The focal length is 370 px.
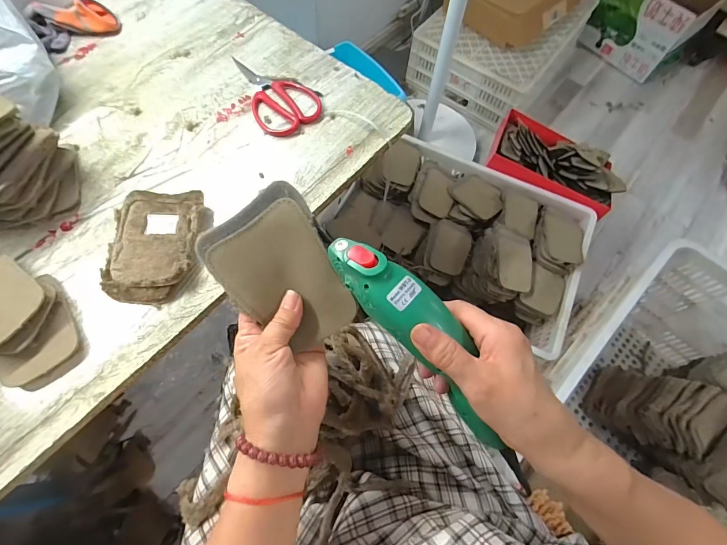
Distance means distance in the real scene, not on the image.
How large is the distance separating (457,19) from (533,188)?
1.460ft

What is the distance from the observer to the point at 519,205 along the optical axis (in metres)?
0.92

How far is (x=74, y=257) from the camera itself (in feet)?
1.49

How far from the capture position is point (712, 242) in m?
1.11

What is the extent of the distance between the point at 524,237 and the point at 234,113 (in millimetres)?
672

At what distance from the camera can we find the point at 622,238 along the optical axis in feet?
3.66

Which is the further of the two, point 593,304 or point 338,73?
point 593,304

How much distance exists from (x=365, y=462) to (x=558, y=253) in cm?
67.0

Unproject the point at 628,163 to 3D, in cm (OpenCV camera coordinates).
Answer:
(93.2, -38.2, 130.6)

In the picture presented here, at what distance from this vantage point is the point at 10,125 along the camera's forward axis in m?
0.41

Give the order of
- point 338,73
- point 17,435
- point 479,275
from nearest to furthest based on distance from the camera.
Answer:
point 17,435 → point 338,73 → point 479,275

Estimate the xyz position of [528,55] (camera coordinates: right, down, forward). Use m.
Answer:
(0.541, -0.714, 1.221)

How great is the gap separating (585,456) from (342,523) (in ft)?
0.75

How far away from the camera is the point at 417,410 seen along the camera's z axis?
0.44 meters

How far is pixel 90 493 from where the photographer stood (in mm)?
764

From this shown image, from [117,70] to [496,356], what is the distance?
0.71 m

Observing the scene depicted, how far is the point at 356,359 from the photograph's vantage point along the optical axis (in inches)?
16.11

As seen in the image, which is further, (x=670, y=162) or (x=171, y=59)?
(x=670, y=162)

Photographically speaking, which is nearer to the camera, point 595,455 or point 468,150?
point 595,455

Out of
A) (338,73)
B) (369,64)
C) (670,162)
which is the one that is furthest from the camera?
(670,162)

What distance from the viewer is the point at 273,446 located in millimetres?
263

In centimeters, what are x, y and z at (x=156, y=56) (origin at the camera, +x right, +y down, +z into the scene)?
(-34.3, -35.8, 61.5)

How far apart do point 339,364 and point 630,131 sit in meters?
1.53
